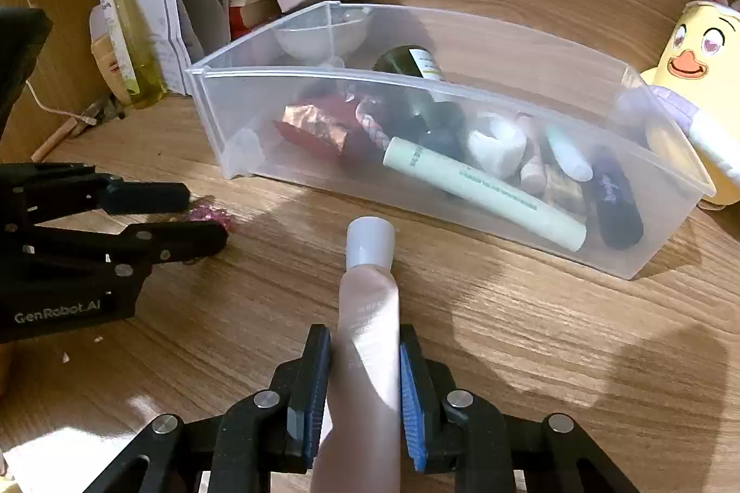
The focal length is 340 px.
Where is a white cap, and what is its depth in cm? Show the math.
Location: (368, 237)
Opposite edges: (347, 243), (394, 243)
Size in pixels = 394 - 347 = 47 px
Actual size ≈ 1.9 cm
Depth = focal length · actual size / size in pixels = 340 · 1.9 / 47 = 13.7 cm
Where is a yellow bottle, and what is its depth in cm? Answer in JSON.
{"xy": [142, 78], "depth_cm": 28.3}
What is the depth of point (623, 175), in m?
0.10
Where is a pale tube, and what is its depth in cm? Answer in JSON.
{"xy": [510, 203], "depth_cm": 14.0}
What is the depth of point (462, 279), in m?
0.15
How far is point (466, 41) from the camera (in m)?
0.21
